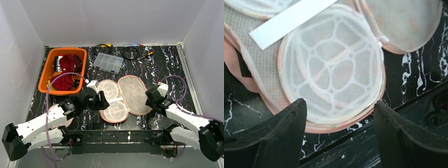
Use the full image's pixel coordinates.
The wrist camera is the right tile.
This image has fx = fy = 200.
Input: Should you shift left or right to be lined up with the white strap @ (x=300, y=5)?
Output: Left, judging by the image.
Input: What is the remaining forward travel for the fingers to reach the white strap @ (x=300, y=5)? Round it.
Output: Approx. 13 centimeters.
